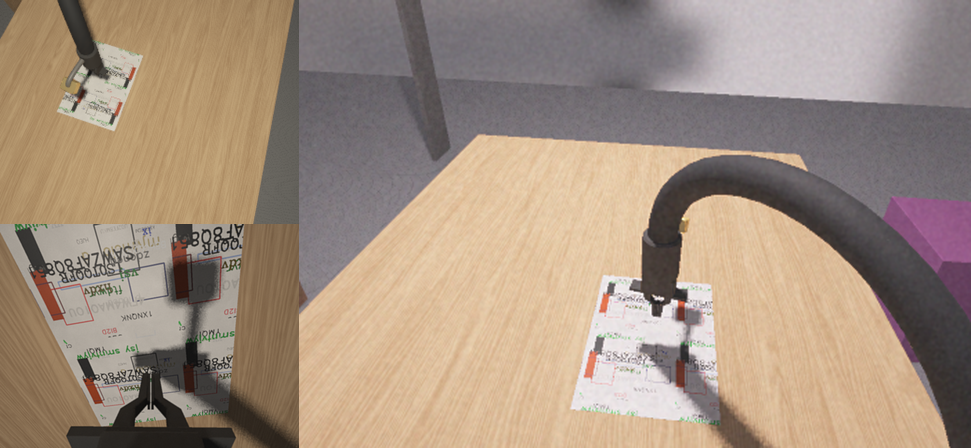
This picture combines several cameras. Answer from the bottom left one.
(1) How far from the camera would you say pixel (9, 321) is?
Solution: 169 millimetres or so.
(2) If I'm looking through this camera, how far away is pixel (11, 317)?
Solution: I'd estimate 167 millimetres.
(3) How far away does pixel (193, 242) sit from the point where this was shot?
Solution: It's about 133 millimetres away.
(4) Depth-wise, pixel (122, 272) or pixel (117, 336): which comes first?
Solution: Pretty sure it's pixel (122, 272).
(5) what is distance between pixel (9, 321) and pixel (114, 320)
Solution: The distance is about 121 millimetres.
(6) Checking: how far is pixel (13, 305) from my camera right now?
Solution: 160 millimetres or so.
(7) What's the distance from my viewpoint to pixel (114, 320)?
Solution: Approximately 167 millimetres.
